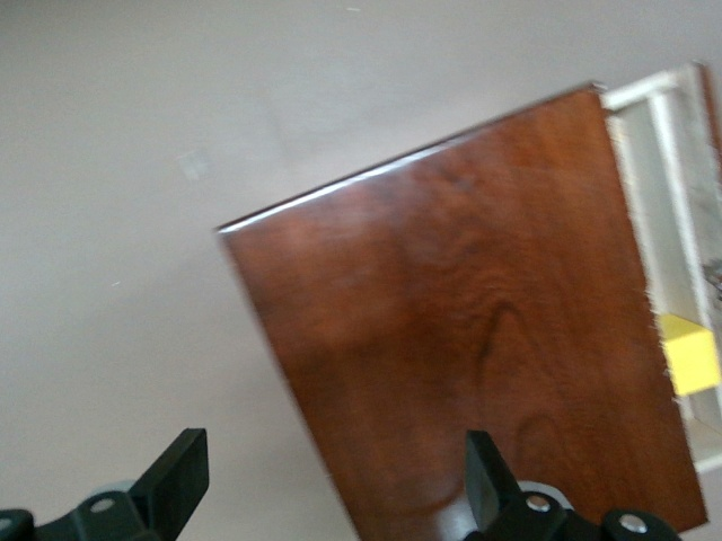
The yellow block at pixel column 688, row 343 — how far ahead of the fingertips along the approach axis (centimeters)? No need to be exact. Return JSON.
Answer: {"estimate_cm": 19}
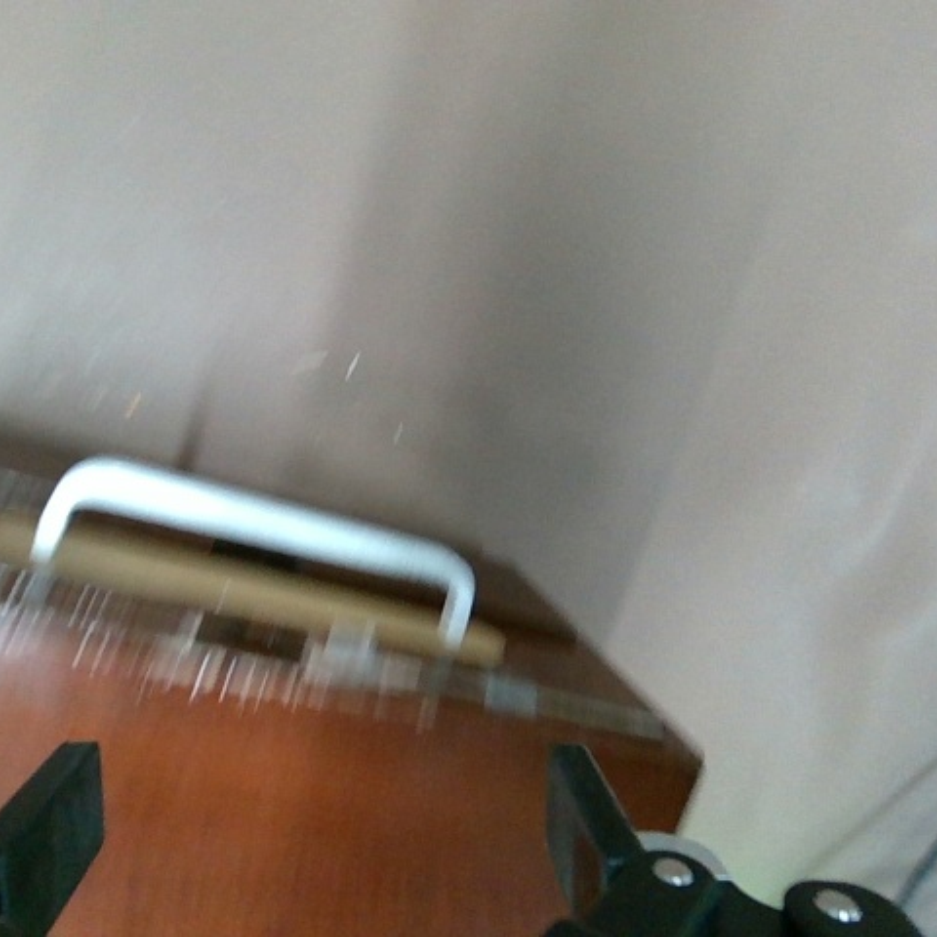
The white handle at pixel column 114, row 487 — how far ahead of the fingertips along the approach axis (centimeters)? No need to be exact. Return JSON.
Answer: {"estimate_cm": 11}
